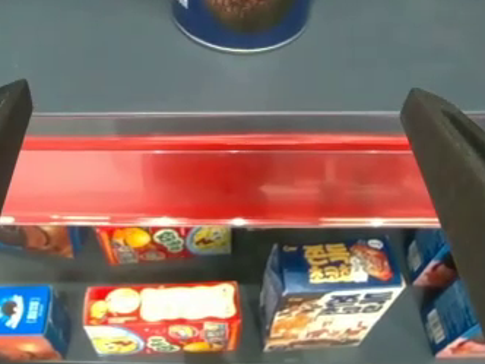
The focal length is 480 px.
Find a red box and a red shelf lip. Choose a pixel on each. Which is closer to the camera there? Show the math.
Red box: at (167, 317), depth: about 44.8 cm
Red shelf lip: at (260, 180), depth: about 19.3 cm
Comparison: 19.3 < 44.8
Answer: red shelf lip
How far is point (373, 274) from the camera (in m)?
0.40
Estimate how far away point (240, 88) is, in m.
0.20
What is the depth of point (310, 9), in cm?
23.3
